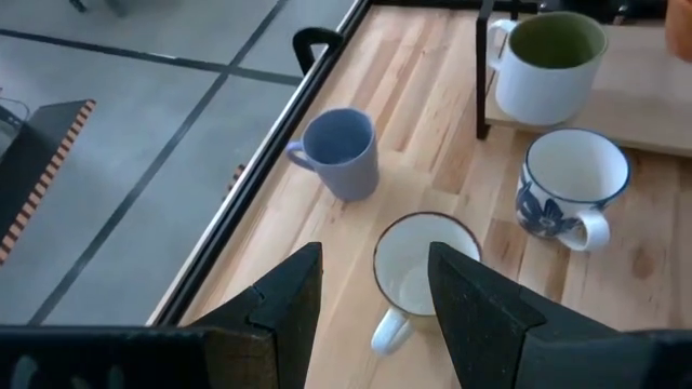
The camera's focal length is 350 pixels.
From the camera's view, to sweep the white mug @ 422,228 away from the gripper, do you sweep to the right? -> yes
Which of the blue-grey mug @ 337,144 or the white mug @ 422,228 survives longer if the picture is cropped downward from its top? -> the white mug
Pulling a blind down over this picture from the top, which disappears first: the white mug @ 422,228 or the blue-grey mug @ 337,144? -> the blue-grey mug
